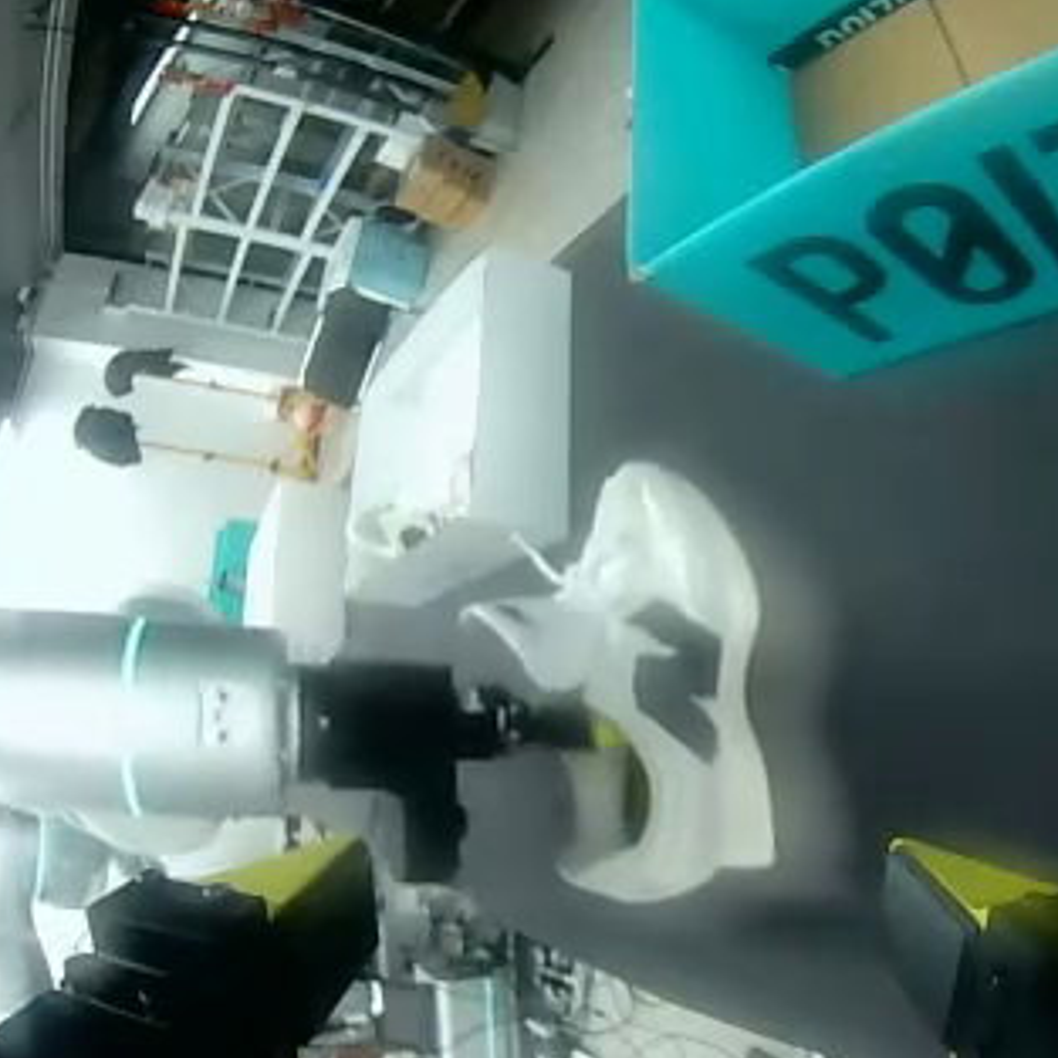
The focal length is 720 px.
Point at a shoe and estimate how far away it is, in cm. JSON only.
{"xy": [640, 633], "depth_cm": 42.6}
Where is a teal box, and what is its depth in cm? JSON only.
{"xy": [850, 255], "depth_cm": 28.1}
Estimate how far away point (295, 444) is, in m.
4.407
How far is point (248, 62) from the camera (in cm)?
209.7
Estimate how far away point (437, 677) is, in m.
0.342
